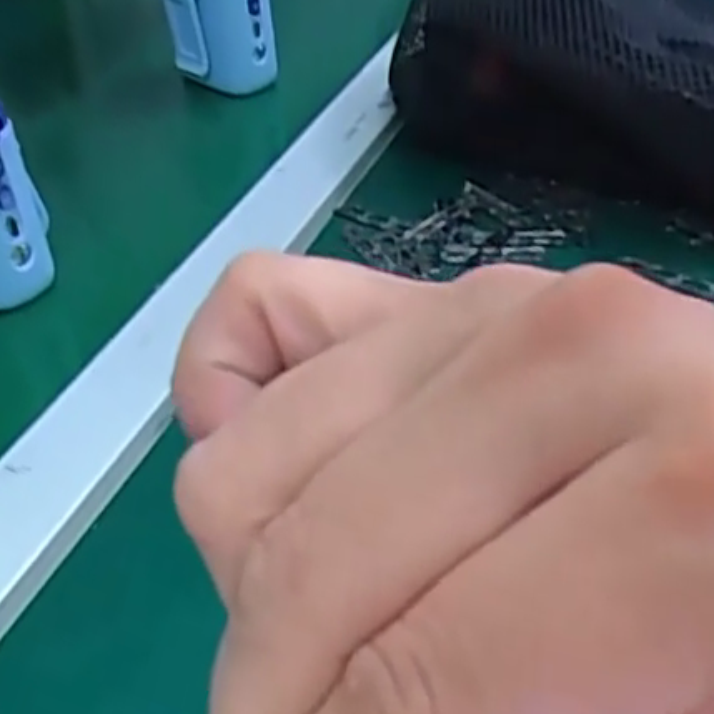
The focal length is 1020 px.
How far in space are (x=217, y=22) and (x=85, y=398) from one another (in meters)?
0.288

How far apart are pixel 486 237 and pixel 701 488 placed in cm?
35.3

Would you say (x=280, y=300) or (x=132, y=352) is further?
(x=132, y=352)

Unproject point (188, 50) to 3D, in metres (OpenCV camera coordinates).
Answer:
(-0.097, -0.177, 0.587)

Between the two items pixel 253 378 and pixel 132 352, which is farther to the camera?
pixel 132 352

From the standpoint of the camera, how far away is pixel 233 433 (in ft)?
0.417

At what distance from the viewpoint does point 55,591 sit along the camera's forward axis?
0.291 metres

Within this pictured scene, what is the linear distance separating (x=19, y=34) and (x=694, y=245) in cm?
67.4

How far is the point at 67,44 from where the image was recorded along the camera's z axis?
0.937m

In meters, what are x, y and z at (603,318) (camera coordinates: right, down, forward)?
(0.027, -0.004, 0.111)

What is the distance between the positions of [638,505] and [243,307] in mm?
70

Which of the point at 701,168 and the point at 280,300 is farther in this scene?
the point at 701,168

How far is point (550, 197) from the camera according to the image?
1.530 ft

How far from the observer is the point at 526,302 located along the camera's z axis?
121 millimetres

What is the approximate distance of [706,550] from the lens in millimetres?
95

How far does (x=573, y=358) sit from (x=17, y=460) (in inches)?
10.89

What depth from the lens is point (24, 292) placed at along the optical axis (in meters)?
0.428

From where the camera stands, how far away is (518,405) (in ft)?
0.365

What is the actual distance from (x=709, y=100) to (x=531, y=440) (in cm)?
33.1

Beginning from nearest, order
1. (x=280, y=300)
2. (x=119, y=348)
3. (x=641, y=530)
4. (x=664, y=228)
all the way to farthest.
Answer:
(x=641, y=530) < (x=280, y=300) < (x=119, y=348) < (x=664, y=228)

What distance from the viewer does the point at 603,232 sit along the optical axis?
1.433ft

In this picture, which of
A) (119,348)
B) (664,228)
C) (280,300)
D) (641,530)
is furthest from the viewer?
(664,228)

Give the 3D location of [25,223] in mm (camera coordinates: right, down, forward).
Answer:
(-136, -55, 415)
